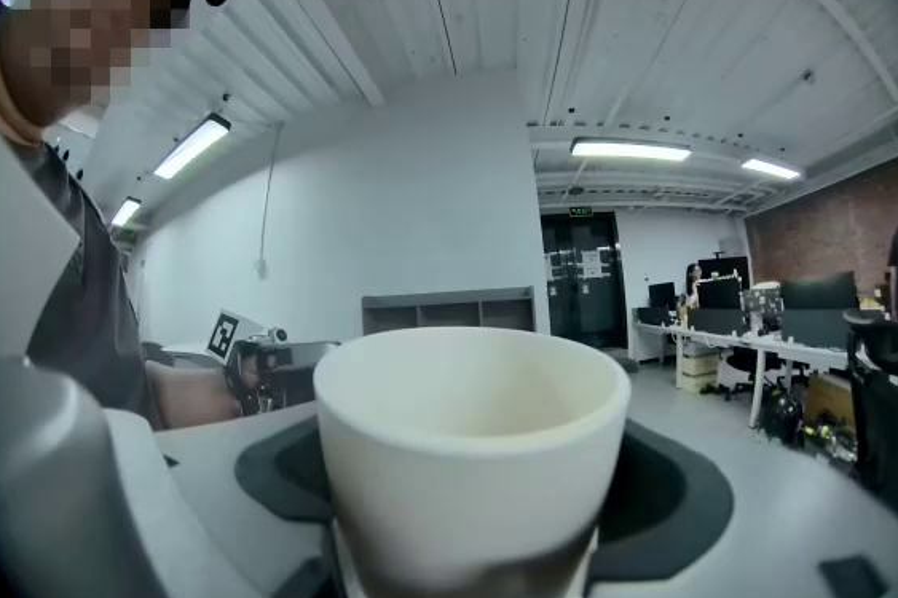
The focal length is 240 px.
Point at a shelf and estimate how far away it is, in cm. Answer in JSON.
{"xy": [447, 311], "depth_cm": 126.3}
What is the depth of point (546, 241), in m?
4.002
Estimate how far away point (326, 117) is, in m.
1.510
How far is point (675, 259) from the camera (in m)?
3.557
